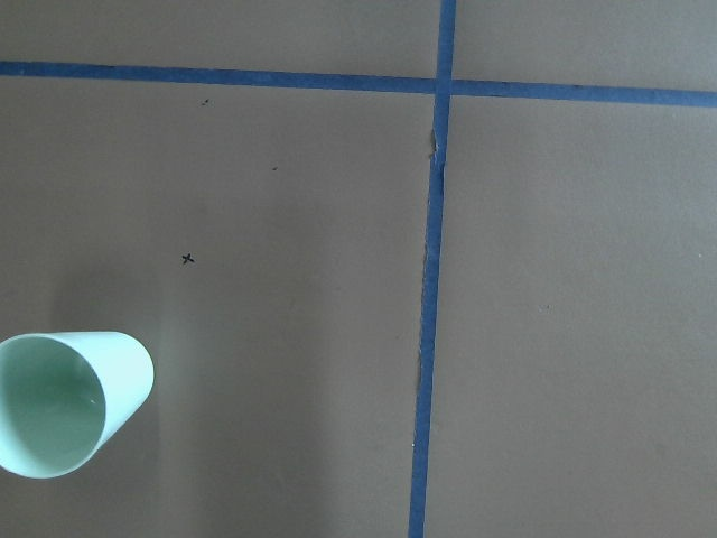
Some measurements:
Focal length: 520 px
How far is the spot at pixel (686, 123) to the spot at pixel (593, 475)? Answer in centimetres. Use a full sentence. The spot at pixel (686, 123) and the spot at pixel (593, 475) sit about 24.0 cm from each other.
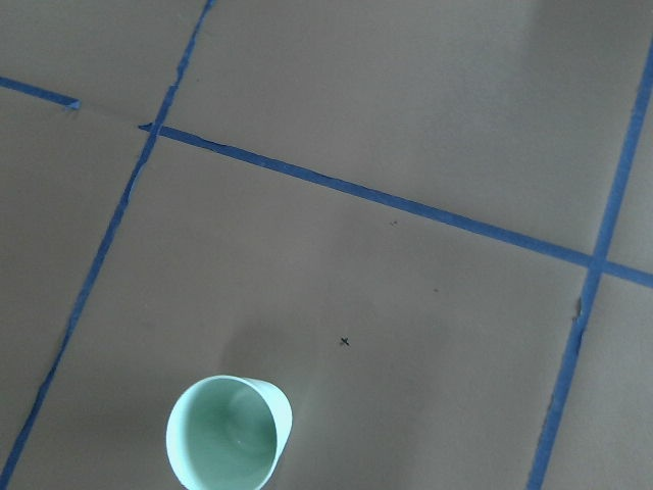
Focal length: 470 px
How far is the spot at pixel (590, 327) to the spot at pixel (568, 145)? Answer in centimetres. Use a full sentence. The spot at pixel (590, 327) and the spot at pixel (568, 145) sit about 14.6 cm from each other.
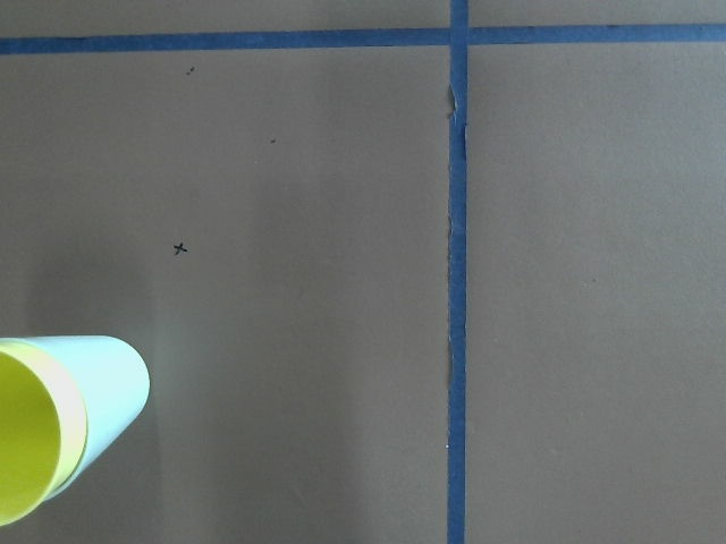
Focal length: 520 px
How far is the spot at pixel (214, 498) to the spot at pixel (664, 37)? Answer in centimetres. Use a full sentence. The spot at pixel (214, 498) and the spot at pixel (664, 37) sit about 37.5 cm from each other.
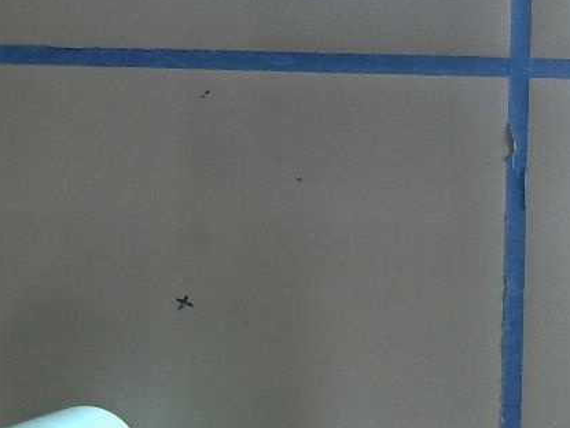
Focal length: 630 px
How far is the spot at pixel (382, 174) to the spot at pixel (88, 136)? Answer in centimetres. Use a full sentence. The spot at pixel (382, 174) and the spot at pixel (88, 136) sit about 15.0 cm from each other.
